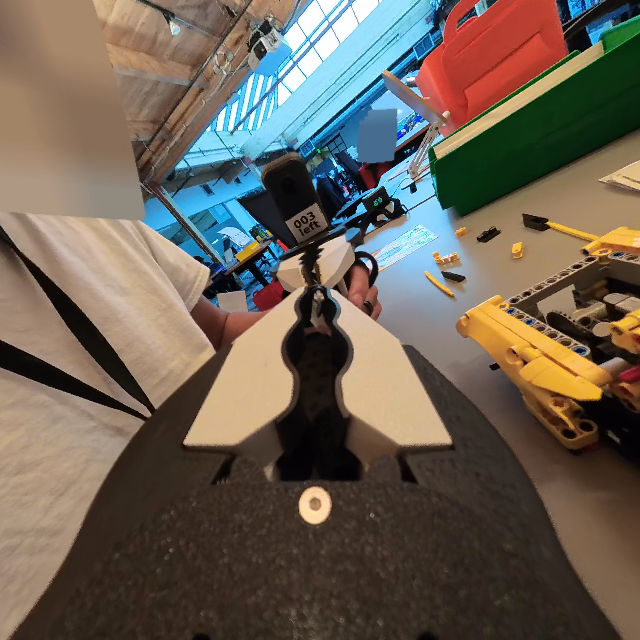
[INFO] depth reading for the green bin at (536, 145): 14.5 in
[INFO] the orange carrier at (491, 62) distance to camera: 28.4 in
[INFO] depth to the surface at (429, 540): 1.8 in
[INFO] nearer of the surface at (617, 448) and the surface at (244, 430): the surface at (244, 430)
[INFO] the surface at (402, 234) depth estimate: 22.3 in
